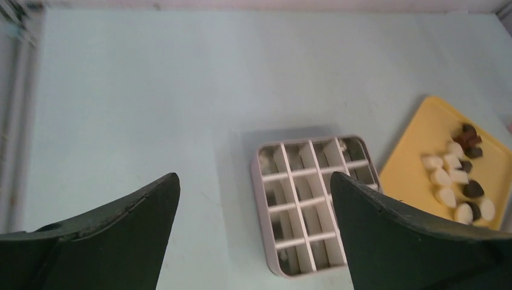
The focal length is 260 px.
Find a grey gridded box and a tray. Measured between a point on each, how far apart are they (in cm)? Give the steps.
Grey gridded box: at (288, 202), depth ≈ 38.5 cm
Tray: at (438, 120), depth ≈ 53.7 cm
Gap across the image ≈ 35.7 cm
Depth gap = 53.7 − 38.5 = 15.2 cm
Straight-line distance = √(gap across the image² + depth gap²) = √(35.7² + 15.2²) = 38.8 cm
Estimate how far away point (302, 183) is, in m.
0.424
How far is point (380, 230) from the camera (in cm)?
8.8
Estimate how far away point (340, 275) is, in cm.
38.5
